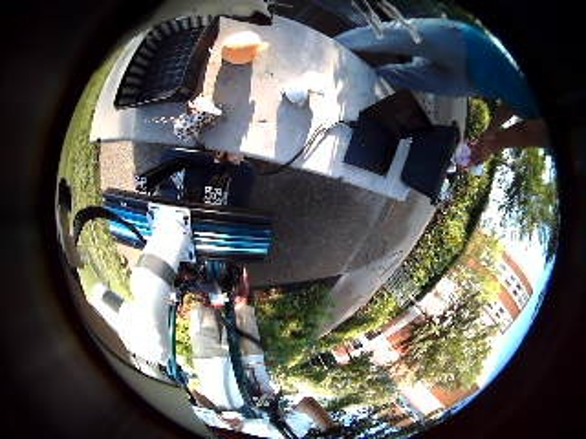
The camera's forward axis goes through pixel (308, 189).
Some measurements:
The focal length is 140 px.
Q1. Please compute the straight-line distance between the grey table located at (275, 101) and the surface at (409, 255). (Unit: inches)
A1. approximately 184.1 in

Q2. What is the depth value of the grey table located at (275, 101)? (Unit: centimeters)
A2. approximately 40.5 cm

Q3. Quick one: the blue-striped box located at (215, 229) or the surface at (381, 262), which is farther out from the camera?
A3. the surface at (381, 262)

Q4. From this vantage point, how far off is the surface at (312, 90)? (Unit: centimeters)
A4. approximately 42.5 cm

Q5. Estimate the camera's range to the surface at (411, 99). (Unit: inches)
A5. approximately 13.5 in

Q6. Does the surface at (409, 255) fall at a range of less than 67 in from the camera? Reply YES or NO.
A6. NO

